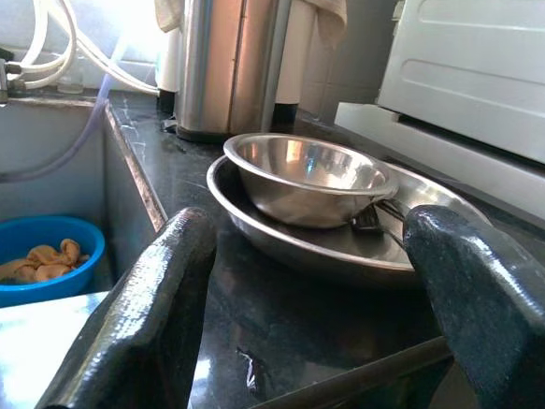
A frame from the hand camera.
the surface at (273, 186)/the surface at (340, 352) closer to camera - the surface at (340, 352)
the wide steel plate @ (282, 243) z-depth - 17.6 centimeters
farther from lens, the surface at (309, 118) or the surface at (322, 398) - the surface at (309, 118)
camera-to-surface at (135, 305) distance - 6.2 centimeters
